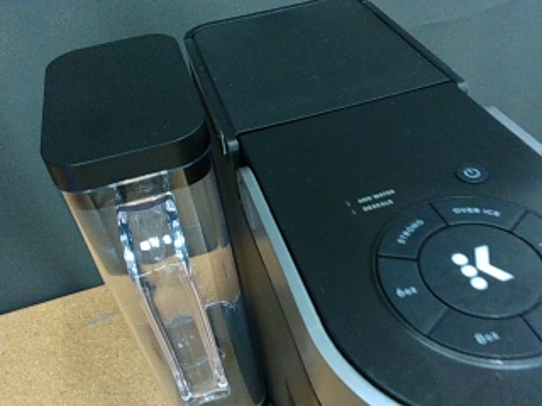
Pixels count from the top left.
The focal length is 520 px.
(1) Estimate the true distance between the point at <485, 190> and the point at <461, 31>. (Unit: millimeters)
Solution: Around 433 mm.
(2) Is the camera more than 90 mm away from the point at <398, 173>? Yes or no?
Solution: Yes.
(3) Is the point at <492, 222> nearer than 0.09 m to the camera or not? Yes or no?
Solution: No.
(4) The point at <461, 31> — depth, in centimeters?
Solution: Around 57 cm.
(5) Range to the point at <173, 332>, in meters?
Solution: Around 0.26 m.
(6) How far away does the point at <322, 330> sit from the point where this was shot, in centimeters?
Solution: Around 16 cm.
